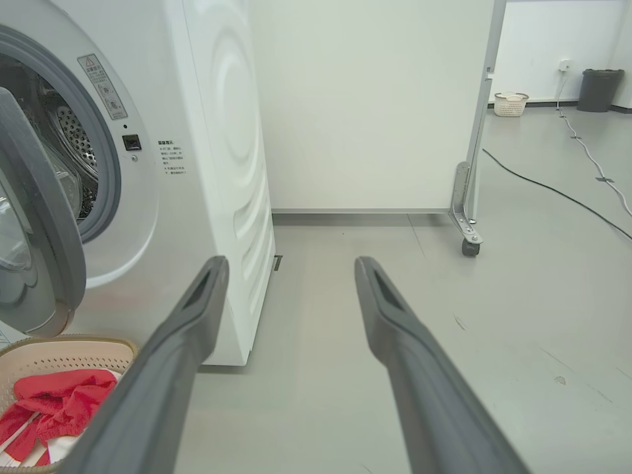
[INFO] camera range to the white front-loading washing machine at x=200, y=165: 0.407 m
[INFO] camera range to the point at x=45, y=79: 0.368 m
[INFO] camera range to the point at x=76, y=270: 0.300 m
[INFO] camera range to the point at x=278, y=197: 1.071 m
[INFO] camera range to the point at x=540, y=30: 2.433 m
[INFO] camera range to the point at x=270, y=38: 0.840 m
